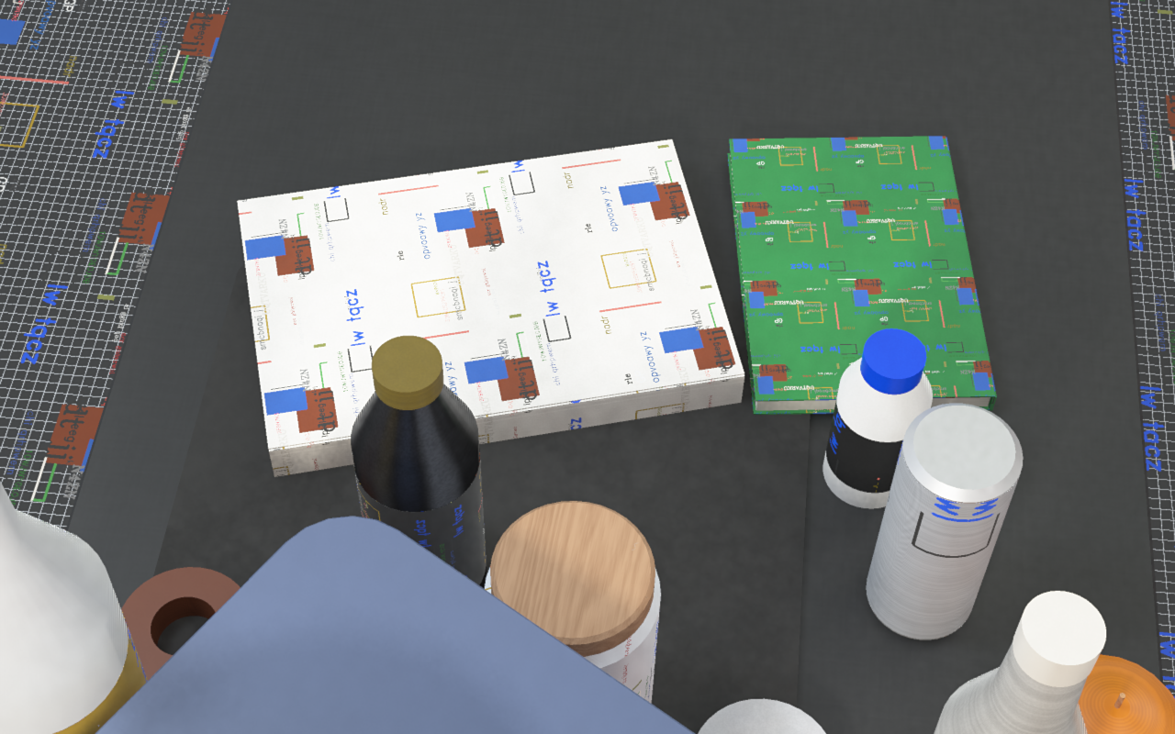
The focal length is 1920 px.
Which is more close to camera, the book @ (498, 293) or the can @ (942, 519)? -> The can
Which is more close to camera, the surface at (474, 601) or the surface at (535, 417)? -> The surface at (474, 601)
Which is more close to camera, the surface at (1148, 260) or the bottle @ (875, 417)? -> The bottle @ (875, 417)
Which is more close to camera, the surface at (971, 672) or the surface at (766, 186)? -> The surface at (971, 672)
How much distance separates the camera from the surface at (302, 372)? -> 100.0 cm
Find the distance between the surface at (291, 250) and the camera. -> 104.8 cm
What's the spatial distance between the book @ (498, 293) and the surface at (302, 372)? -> 11.4 cm
